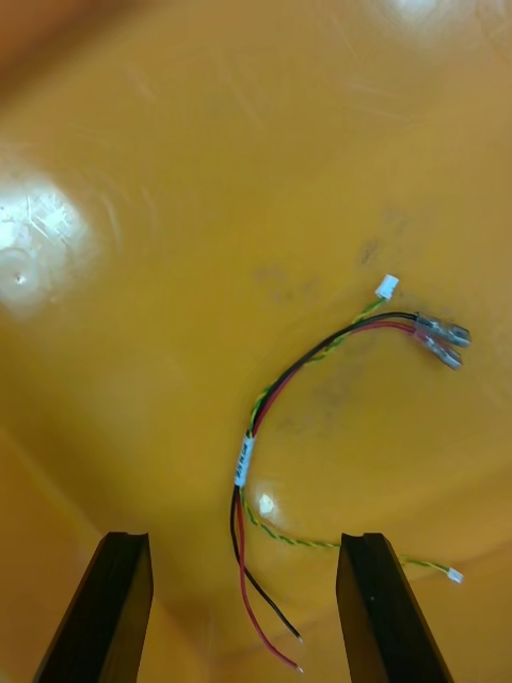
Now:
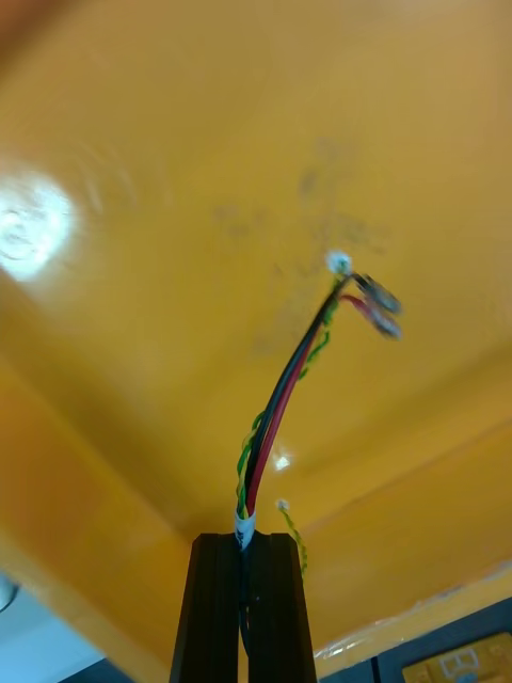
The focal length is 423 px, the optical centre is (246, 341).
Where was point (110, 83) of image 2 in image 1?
[150, 114]
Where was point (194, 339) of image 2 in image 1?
[214, 412]
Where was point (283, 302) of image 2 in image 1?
[322, 381]
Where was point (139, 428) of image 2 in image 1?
[137, 503]
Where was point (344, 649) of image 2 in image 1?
out of view
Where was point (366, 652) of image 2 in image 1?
out of view
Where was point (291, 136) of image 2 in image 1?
[357, 197]
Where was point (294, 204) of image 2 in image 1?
[350, 274]
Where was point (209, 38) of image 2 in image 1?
[276, 76]
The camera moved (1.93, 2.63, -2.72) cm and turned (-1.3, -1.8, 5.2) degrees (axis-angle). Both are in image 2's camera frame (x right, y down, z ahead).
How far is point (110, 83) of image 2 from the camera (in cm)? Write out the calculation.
In image 1: (150, 114)
Lens distortion: small
Corrected for the turn = (150, 114) rotated by (1.3, 1.8, -5.2) degrees = (142, 112)
Shift in x = 142 - 110 = 32 px
Pixels from centre = 142 - 246 = -104 px
Depth = (focal length · move right - pixels from centre · move ahead) / shift = (423 · 1.93 - (-104) · (-2.72)) / 32 = (816.39 - 282.88) / 32 = 533.51 / 32 = 16.7 cm
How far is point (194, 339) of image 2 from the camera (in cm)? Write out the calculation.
In image 1: (214, 412)
Lens distortion: small
Corrected for the turn = (214, 412) rotated by (1.3, 1.8, -5.2) degrees = (234, 404)
Shift in y = 404 - 339 = 65 px
Pixels from centre = 404 - 341 = 63 px
Depth = (focal length · move down - pixels from centre · move ahead) / shift = (423 · 2.63 - 63 · (-2.72)) / 65 = (1112.49 - (-171.36)) / 65 = 1283.85 / 65 = 19.8 cm
